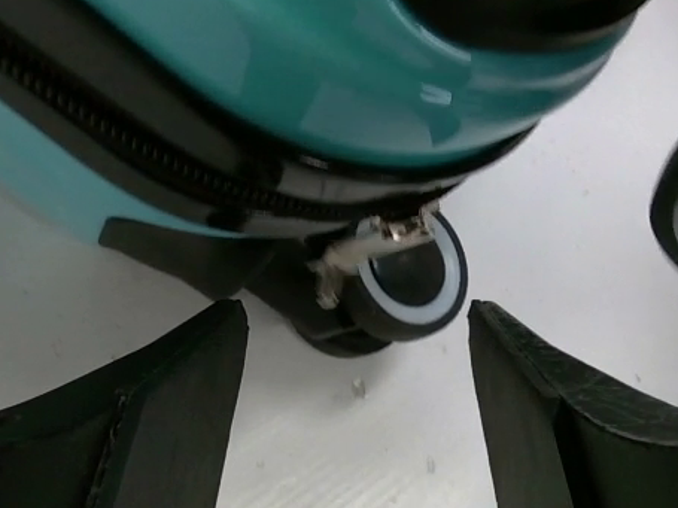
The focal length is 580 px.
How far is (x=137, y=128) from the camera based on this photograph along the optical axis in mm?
93

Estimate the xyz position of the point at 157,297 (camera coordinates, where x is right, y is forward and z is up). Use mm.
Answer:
(-63, 209, -15)

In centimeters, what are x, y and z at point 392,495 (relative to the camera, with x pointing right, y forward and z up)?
(2.1, 23.0, -9.6)

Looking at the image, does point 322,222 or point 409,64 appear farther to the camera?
point 322,222

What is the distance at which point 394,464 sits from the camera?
23.4 cm

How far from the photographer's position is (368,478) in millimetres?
227

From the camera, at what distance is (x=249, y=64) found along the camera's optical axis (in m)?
0.08

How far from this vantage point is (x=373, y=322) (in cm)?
19.8

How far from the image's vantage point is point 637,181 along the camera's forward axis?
0.36 metres

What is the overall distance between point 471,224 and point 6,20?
23.1 centimetres

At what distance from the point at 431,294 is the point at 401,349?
0.05 meters

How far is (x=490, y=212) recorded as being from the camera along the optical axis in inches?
11.54

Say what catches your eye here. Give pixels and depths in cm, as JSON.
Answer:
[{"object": "zip", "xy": [93, 121], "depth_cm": 9.2}]

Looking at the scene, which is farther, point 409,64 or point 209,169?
point 209,169

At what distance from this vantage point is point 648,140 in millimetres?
379

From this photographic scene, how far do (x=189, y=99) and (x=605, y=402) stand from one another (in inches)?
2.87

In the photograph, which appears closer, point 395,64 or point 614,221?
point 395,64
